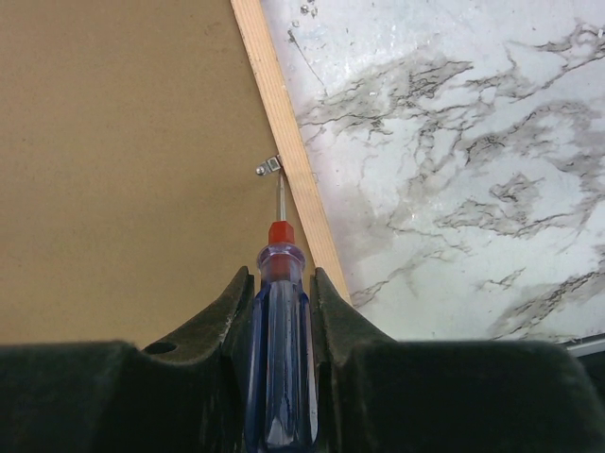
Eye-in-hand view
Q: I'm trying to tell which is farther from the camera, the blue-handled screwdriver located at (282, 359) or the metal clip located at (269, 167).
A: metal clip
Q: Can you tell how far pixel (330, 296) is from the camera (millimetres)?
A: 108
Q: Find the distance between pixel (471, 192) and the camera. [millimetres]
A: 243
